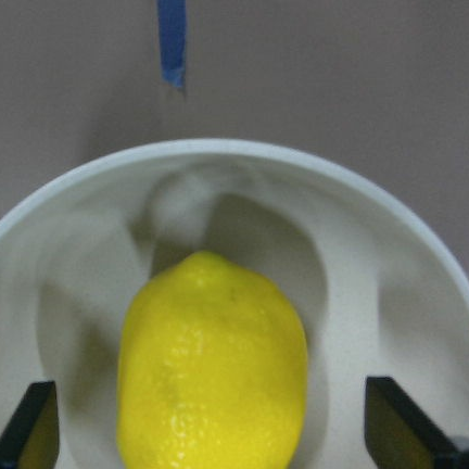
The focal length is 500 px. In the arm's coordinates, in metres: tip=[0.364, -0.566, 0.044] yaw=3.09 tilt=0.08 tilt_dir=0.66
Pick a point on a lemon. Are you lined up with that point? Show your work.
Lemon: at (213, 371)
Spot straight below the gripper: (207, 390)
Gap right in the image ≈ 0.001 m
Gap up in the image ≈ 0.012 m
Image right, in the arm's axes = (cos(yaw), sin(yaw)) = (cos(3.09), sin(3.09)) = (-0.999, 0.052)
Image up, in the arm's axes = (-sin(yaw), cos(yaw)) = (-0.052, -0.999)
Move = gap right × image right + gap up × image up = 0.001 × (-0.999, 0.052) + 0.012 × (-0.052, -0.999) = (-0.002, -0.012) m
New position = tip + move = (0.364, -0.566) + (-0.002, -0.012) = (0.362, -0.578) m
Length of the move = √((-0.002)² + (-0.012)²) = 0.012 m
Lined up (within 0.02 m)? 0.012 < 0.02, so yes
